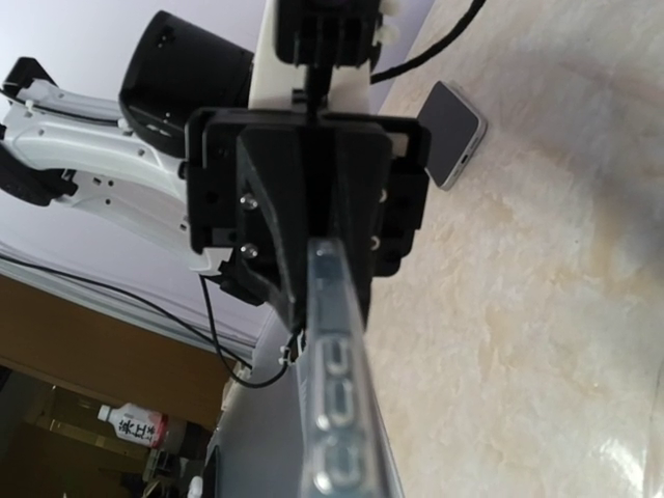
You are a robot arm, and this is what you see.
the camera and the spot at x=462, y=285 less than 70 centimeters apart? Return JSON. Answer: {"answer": true}
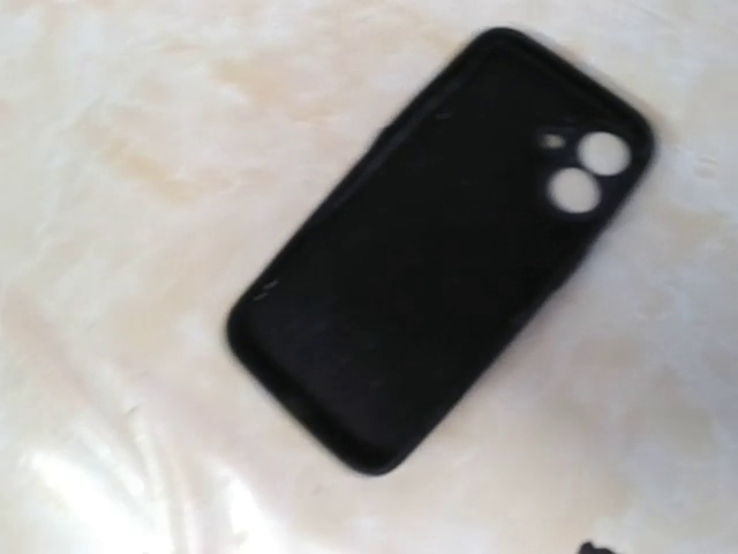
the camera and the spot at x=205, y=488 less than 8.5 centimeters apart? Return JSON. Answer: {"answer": false}
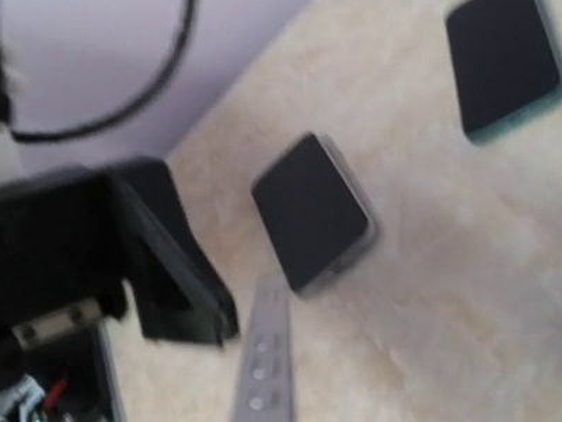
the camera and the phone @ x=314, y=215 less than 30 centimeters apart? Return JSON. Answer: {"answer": false}
